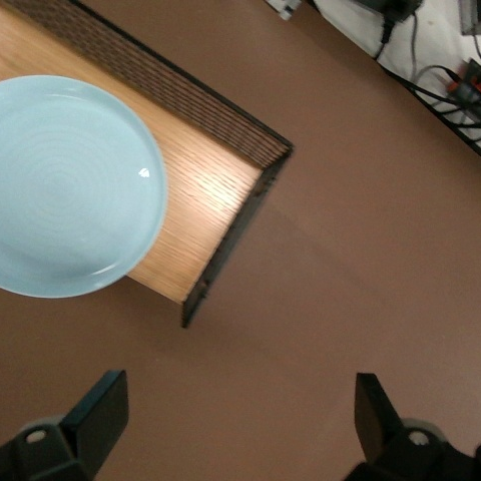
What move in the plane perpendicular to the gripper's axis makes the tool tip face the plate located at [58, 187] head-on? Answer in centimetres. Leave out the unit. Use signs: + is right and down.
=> (-17.1, -8.6)
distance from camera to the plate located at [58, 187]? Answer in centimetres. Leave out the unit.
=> 33.3
